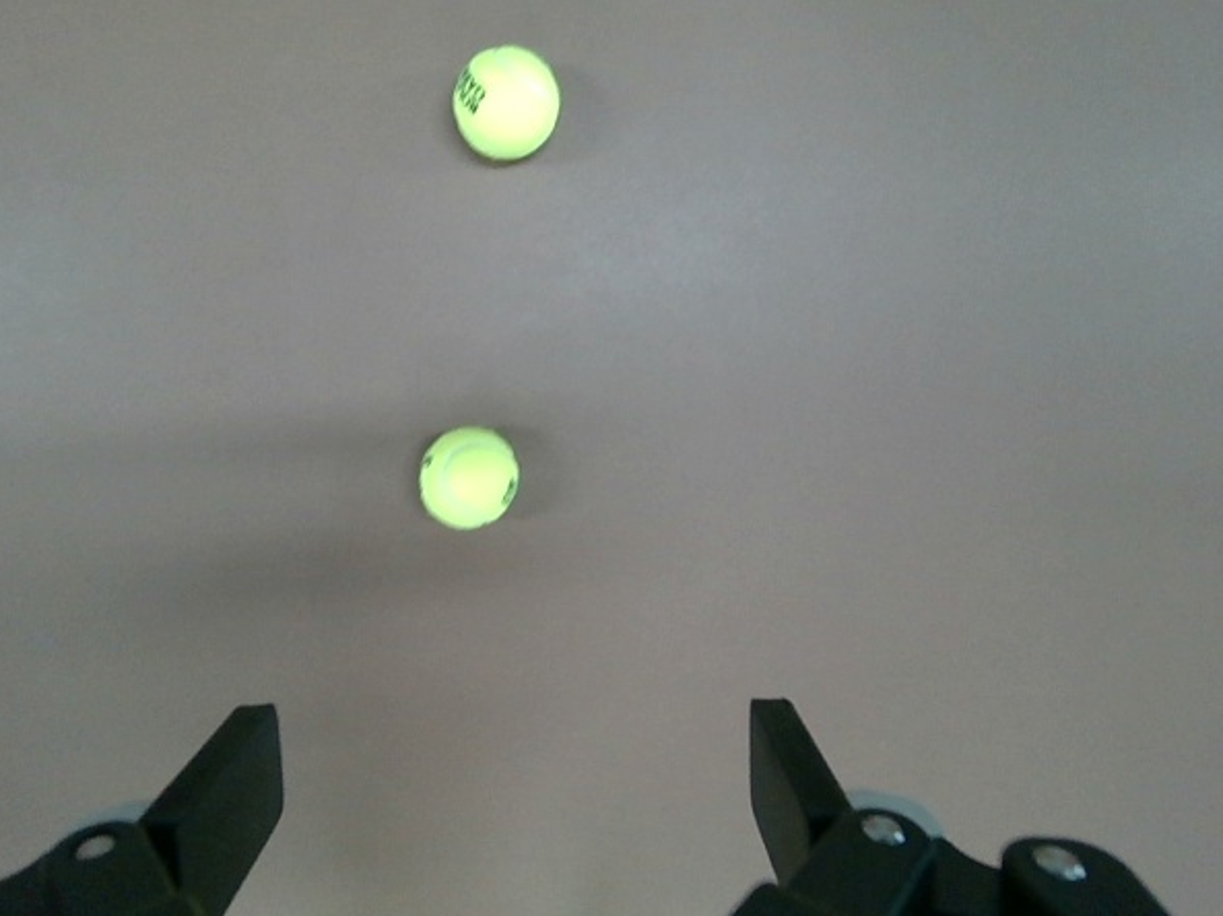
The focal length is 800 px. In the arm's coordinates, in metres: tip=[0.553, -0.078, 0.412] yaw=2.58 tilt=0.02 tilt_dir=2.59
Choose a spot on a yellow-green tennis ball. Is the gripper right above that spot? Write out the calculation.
Yellow-green tennis ball: at (506, 95)
Going straight down, the gripper lands at: (536, 439)
Offset right in the picture: about -0.014 m
Offset up in the picture: about 0.224 m
Picture right, in the arm's axes = (cos(yaw), sin(yaw)) = (cos(2.58), sin(2.58)) = (-0.846, 0.533)
Picture up, in the arm's axes = (-sin(yaw), cos(yaw)) = (-0.533, -0.846)
Move = offset right * picture right + offset up * picture up = -0.014 * (-0.846, 0.533) + 0.224 * (-0.533, -0.846) = (-0.108, -0.197) m
New position = tip + move = (0.553, -0.078) + (-0.108, -0.197) = (0.445, -0.275) m
Length of the move = sqrt((-0.108)^2 + (-0.197)^2) = 0.225 m
Lined up (within 0.02 m)? 0.225 >= 0.02, so no
